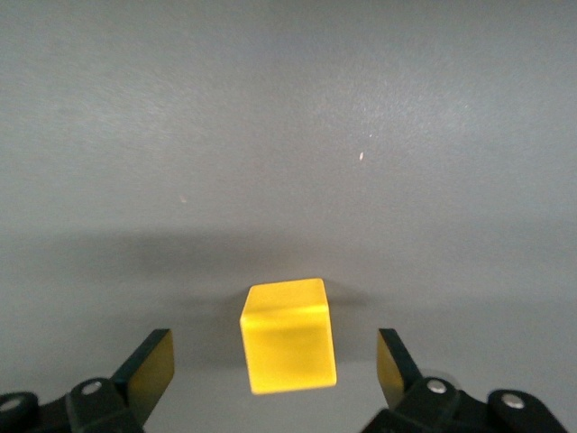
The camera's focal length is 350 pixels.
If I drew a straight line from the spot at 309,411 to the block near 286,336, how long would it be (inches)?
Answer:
4.1 in
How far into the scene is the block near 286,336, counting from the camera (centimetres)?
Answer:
18.9 cm
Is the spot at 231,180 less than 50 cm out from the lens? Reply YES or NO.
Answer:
YES
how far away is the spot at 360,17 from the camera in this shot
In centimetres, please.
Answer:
21.7 cm
